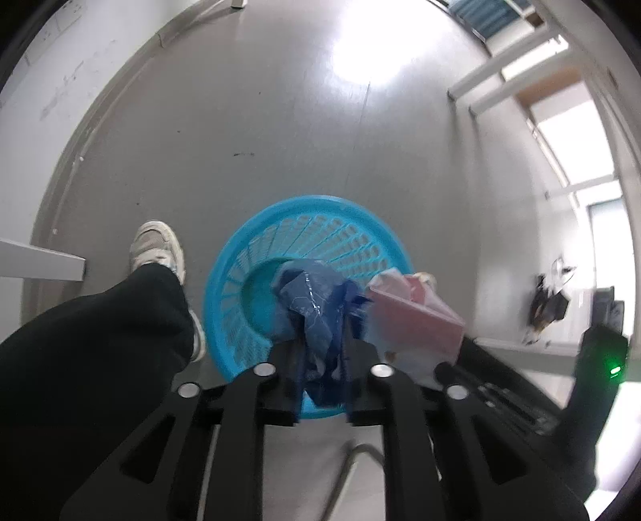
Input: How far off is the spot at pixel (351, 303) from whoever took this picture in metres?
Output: 0.128 m
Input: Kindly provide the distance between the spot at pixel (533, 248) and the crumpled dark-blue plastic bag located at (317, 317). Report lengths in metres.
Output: 1.450 m
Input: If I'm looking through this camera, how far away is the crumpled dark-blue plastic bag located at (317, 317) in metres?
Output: 0.103 m
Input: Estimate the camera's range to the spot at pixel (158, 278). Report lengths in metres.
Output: 0.277 m
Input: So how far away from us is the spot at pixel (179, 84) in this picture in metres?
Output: 0.442 m
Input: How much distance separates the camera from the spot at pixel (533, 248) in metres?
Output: 0.978 m
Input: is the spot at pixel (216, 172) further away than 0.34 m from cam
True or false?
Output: True
